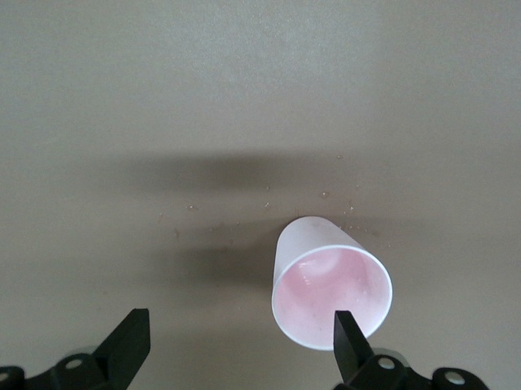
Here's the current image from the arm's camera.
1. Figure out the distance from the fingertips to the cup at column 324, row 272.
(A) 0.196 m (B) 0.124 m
B
